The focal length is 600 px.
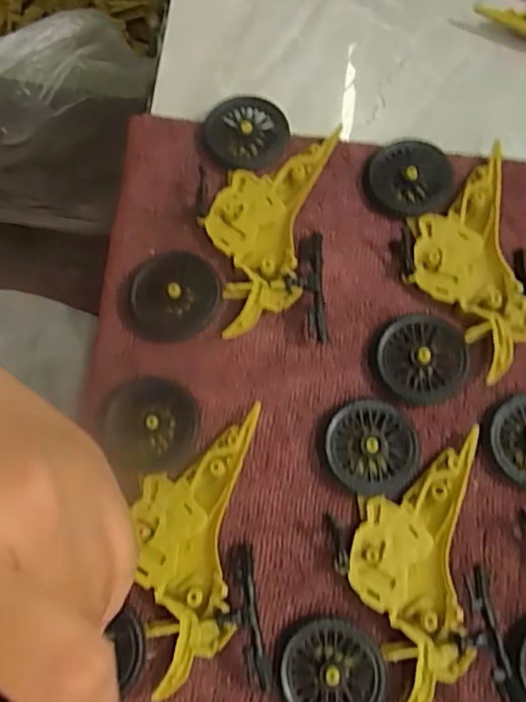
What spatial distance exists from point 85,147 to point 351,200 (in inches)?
11.32

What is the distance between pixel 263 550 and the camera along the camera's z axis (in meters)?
0.228

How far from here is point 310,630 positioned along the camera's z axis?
0.215m

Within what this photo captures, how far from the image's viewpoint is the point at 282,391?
24.5 centimetres

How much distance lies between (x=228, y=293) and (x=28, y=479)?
13.2 centimetres

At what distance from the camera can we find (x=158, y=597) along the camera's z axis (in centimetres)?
21.2

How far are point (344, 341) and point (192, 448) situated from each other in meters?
0.078

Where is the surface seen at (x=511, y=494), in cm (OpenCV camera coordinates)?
(9.8, 5.7, 23.9)

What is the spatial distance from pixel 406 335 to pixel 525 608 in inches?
4.44

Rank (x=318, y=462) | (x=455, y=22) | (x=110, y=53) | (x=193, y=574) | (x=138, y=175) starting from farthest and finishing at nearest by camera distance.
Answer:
(x=110, y=53)
(x=455, y=22)
(x=138, y=175)
(x=318, y=462)
(x=193, y=574)

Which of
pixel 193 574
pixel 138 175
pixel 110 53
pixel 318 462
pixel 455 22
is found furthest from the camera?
pixel 110 53

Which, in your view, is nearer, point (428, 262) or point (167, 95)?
point (428, 262)

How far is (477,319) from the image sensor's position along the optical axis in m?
0.249

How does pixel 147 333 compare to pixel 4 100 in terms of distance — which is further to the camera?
pixel 4 100

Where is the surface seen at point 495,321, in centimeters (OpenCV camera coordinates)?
(9.4, -1.2, 24.7)

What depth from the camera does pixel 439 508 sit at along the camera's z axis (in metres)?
0.229

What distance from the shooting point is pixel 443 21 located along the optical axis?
305 mm

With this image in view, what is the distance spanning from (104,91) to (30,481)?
342 millimetres

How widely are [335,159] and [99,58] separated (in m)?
0.225

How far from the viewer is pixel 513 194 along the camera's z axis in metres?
0.276

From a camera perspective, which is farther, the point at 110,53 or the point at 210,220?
the point at 110,53

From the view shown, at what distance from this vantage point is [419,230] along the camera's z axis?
262 mm

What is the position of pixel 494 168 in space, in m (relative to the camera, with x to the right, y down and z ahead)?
(0.102, -0.080, 0.269)
